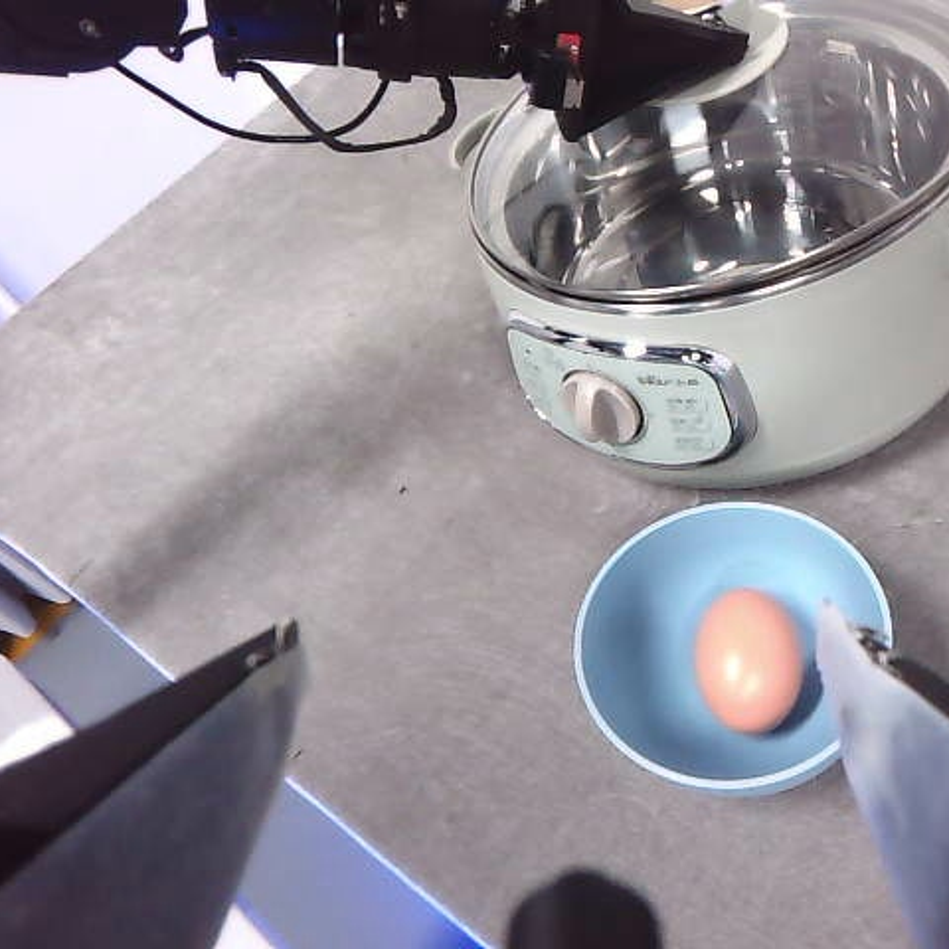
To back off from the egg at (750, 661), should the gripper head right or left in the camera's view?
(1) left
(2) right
1
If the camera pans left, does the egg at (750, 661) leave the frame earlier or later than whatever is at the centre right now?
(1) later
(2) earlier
2
